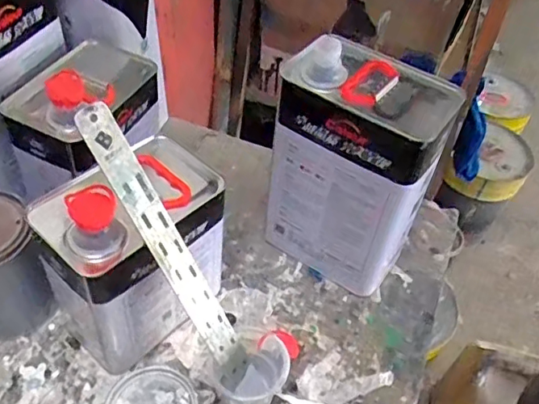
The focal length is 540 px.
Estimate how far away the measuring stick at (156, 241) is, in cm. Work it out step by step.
Opposite edges: (86, 106), (242, 379)
True size ~ 28.7 cm
Size in pixels = sqrt((242 - 86)**2 + (379 - 106)**2) = 314 px
Depth = focal length * true size / size in pixels = 540 * 28.7 / 314 = 49.4 cm
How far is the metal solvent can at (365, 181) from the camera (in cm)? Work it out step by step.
Opposite edges: (386, 55), (300, 262)
True size ~ 26.4 cm
Size in pixels = sqrt((386 - 300)**2 + (262 - 55)**2) = 224 px
Depth = focal length * true size / size in pixels = 540 * 26.4 / 224 = 63.6 cm
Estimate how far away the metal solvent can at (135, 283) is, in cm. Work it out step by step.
Opposite edges: (49, 282), (224, 183)
True size ~ 20.9 cm
Size in pixels = sqrt((224 - 49)**2 + (282 - 183)**2) = 201 px
Depth = focal length * true size / size in pixels = 540 * 20.9 / 201 = 56.1 cm
